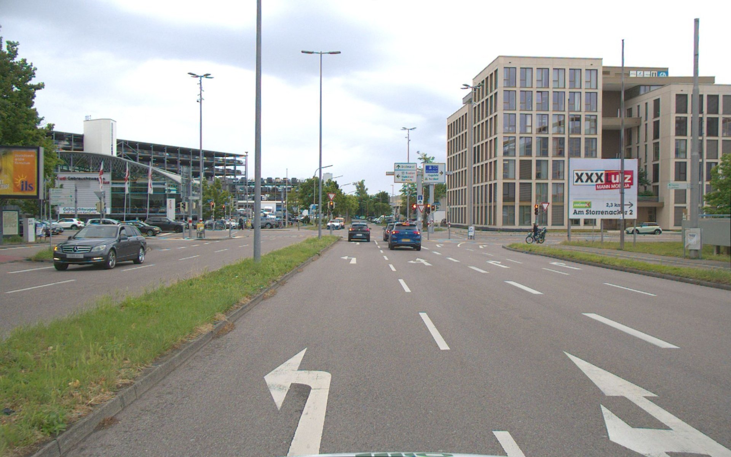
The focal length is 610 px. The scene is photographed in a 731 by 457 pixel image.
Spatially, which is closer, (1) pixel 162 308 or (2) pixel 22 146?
(1) pixel 162 308

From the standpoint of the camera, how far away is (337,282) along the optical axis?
15.2m

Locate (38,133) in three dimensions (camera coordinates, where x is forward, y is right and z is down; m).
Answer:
(44.35, -24.04, -6.25)

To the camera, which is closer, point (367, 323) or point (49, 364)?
point (49, 364)

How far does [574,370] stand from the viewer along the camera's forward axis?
21.2ft

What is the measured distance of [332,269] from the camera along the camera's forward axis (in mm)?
19374

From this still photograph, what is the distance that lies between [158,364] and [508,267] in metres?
17.9

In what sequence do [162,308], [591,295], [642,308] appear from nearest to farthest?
[162,308], [642,308], [591,295]

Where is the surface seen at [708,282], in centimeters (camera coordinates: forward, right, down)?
(1694, 929, 152)

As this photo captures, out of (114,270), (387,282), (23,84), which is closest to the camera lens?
(387,282)

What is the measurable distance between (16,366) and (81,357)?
55 cm

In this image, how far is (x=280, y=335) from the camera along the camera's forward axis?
27.0ft

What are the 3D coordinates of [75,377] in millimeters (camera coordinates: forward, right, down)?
(5042, -2431, 1191)

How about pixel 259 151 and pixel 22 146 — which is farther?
pixel 22 146

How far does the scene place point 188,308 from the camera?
352 inches

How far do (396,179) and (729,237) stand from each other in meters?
29.4

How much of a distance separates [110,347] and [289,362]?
1803mm

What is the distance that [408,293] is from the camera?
13.2 metres

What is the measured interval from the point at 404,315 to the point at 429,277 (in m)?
7.18

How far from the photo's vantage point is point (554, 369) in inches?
259

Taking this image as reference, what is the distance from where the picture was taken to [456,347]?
7686 millimetres

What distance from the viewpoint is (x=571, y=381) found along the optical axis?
20.1 ft

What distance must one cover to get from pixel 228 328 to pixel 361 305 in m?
3.22
